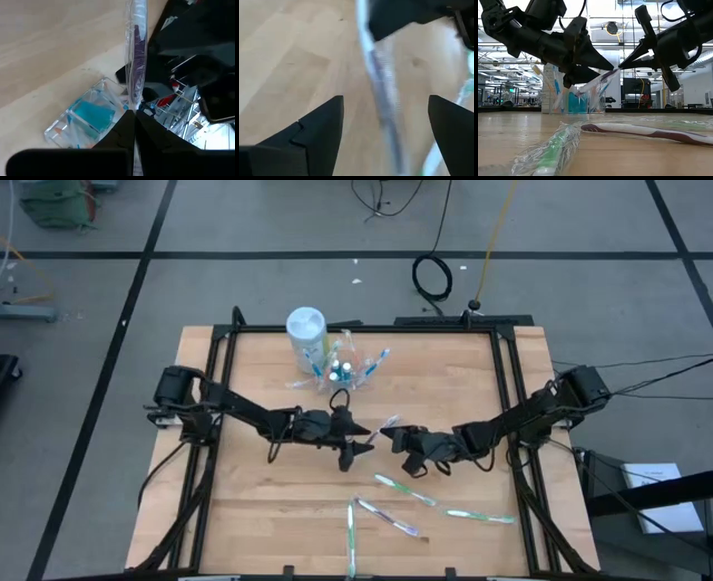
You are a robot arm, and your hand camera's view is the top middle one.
Could you tell me how far to the left or right the toothbrush at (374, 57) is from the fingers? Report lengths in mm. 6 mm left
How far forward must the end effector still travel before its fingertips draw level with the toothbrush at (374, 57)? Report lengths in mm. Approximately 9 mm
